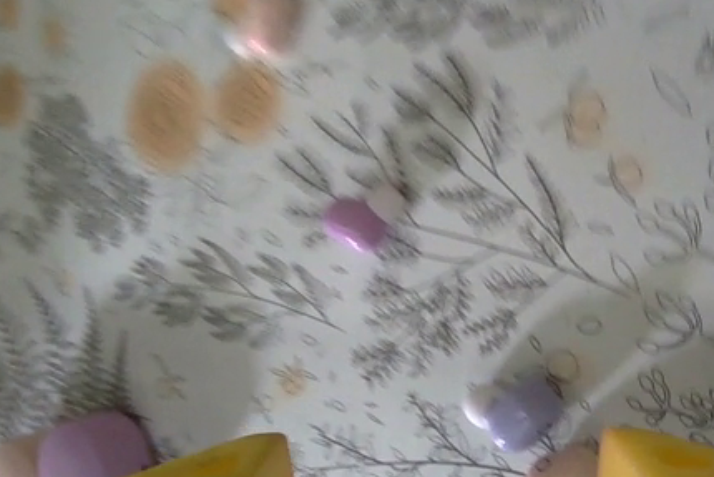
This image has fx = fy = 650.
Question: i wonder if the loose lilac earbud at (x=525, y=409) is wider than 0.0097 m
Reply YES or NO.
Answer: YES

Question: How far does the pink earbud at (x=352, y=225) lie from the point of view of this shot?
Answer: About 0.192 m

